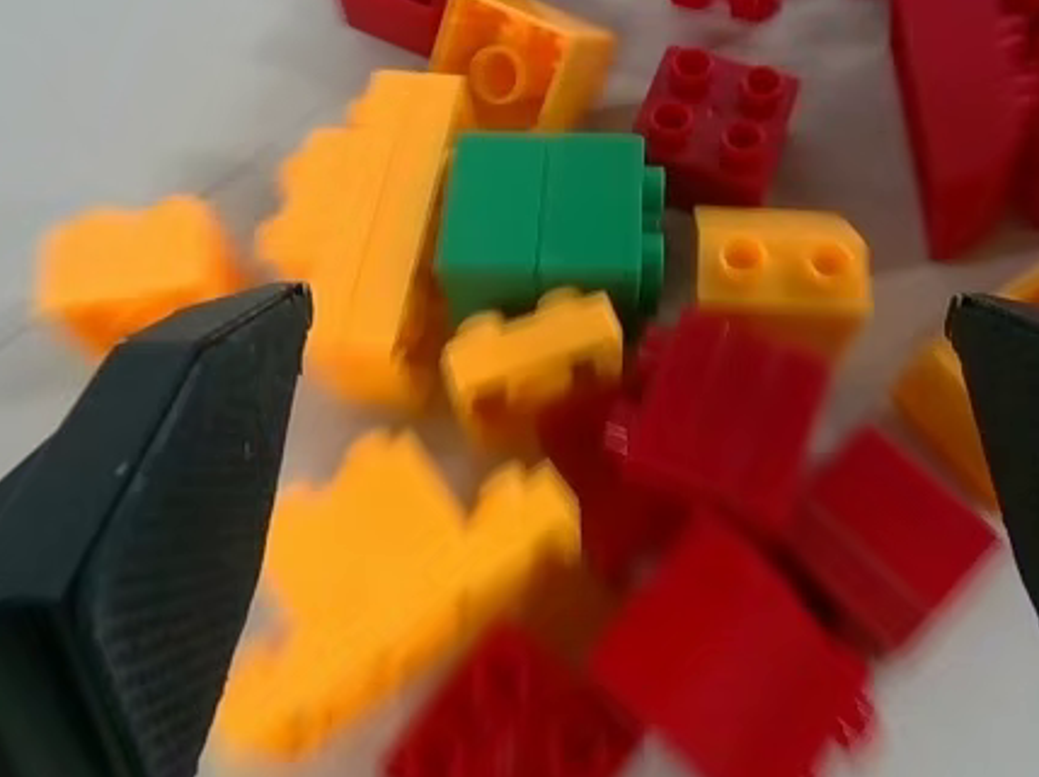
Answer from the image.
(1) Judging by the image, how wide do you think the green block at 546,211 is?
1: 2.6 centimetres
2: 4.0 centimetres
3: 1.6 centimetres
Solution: 2
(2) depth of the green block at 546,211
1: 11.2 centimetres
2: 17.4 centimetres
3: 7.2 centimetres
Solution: 2
